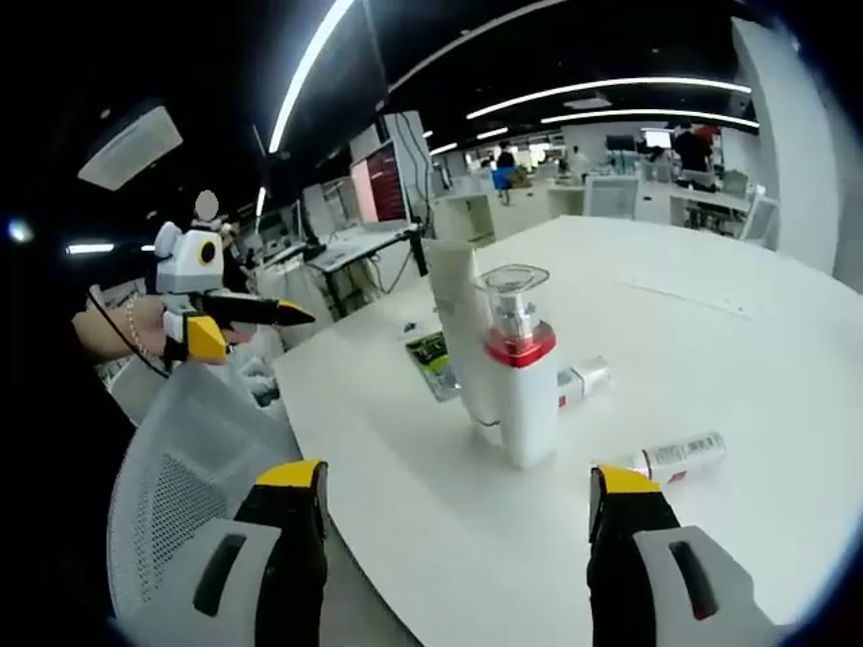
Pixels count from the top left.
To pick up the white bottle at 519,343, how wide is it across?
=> 4.2 centimetres
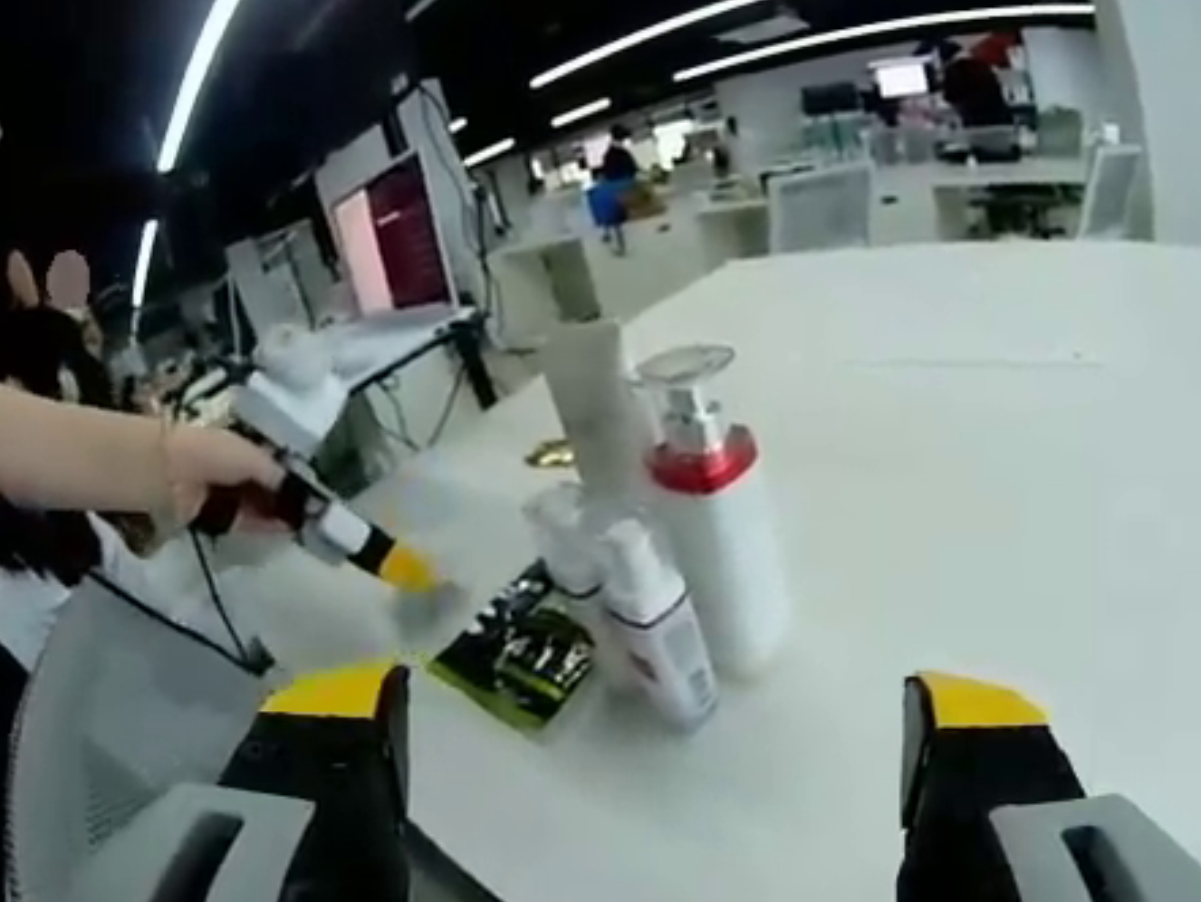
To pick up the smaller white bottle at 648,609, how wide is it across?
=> 3.2 centimetres
